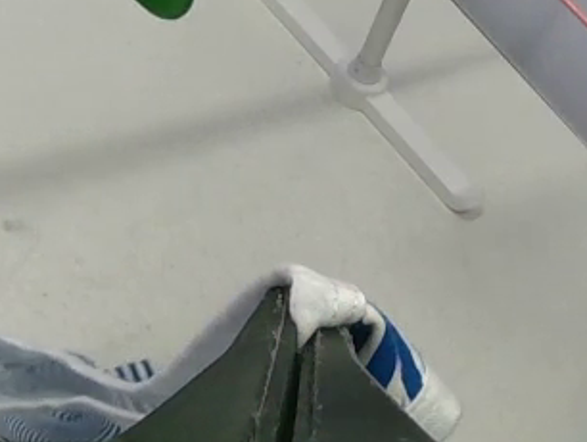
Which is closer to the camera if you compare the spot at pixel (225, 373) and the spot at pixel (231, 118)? The spot at pixel (225, 373).
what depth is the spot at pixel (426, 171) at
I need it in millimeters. ~749 millimetres.
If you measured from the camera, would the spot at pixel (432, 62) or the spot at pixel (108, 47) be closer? The spot at pixel (108, 47).
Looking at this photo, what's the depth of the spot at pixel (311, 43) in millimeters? ~817 millimetres.
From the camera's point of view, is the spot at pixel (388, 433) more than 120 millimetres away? No.
